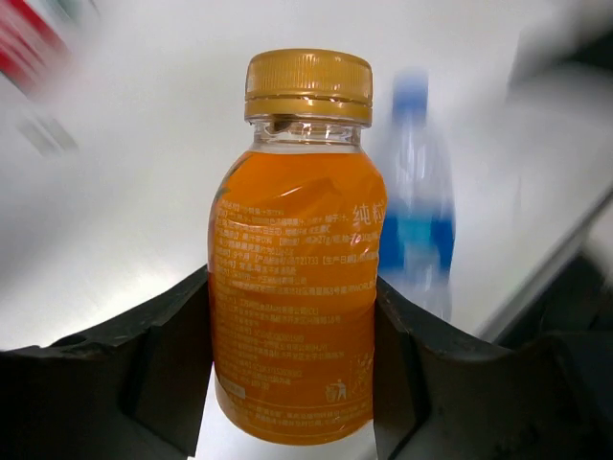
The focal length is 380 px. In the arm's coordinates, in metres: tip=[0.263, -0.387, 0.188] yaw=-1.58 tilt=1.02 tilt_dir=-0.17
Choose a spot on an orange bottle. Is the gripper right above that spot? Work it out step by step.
Orange bottle: pixel (292, 211)
Spot straight below the gripper: (291, 275)
Gap right in the image ≈ -0.011 m
Gap up in the image ≈ 0.017 m
Image right, in the arm's axes = (cos(yaw), sin(yaw)) = (cos(-1.58), sin(-1.58)) = (-0.009, -1.000)
Image up, in the arm's axes = (-sin(yaw), cos(yaw)) = (1.000, -0.009)
Move = gap right * image right + gap up * image up = -0.011 * (-0.009, -1.000) + 0.017 * (1.000, -0.009) = (0.017, 0.011) m
Target = tip + move = (0.263, -0.387) + (0.017, 0.011) = (0.280, -0.376) m
Length of the move = sqrt(0.017^2 + 0.011^2) = 0.02025 m
Lined up (within 0.02 m)? 0.02025 >= 0.02, so no
